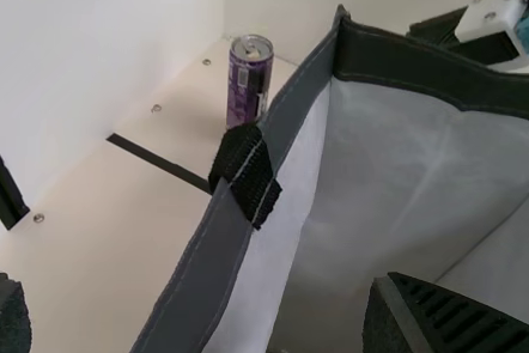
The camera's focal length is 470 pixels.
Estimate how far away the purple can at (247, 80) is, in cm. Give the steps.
Real size ≈ 5.3 cm
Endpoints: (229, 80), (270, 82)
Apparent size = √((270 - 229)² + (82 - 80)²) = 41 px
Distance = focal length × real size / apparent size = 470 × 5.3 / 41 = 60.8 cm
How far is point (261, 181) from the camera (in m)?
0.189
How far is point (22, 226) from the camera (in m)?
0.612
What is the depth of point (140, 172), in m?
0.665
